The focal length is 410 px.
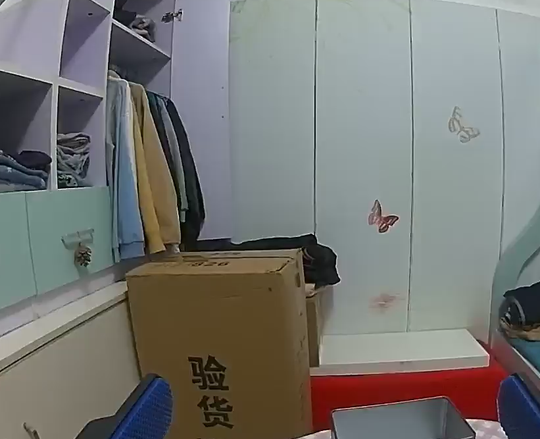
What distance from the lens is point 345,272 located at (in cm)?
167.7

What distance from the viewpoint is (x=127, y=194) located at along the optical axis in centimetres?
118.1

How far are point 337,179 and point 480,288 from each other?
78.2 cm

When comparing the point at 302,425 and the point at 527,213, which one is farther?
the point at 527,213

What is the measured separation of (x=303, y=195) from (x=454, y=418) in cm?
133.4

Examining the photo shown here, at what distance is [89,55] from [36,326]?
849 millimetres

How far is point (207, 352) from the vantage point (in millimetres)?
1016

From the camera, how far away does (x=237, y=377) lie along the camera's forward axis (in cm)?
100.9

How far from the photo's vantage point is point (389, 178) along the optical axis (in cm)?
161.4

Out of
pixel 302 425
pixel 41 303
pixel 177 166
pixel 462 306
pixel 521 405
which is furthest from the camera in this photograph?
pixel 462 306

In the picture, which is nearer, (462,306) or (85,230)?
(85,230)

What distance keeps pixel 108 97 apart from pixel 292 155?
31.09 inches

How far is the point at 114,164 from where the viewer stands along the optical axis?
1.187 meters

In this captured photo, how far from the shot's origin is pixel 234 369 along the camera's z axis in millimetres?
1007

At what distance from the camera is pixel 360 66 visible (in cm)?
159.9

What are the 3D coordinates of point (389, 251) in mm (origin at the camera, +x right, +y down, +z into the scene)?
(493, 131, 1639)

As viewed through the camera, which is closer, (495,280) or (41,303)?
(41,303)

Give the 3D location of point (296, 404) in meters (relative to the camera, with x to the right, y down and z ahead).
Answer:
(0.061, 0.493, 1.013)

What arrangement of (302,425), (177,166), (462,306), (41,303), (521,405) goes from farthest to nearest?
(462,306) > (177,166) > (302,425) > (41,303) > (521,405)

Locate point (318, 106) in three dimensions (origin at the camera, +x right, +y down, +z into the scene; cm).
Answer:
(18.8, -46.9, 164.3)

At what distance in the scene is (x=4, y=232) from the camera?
0.752m

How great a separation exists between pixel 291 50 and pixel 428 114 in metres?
0.638

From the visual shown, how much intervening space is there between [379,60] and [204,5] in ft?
2.617
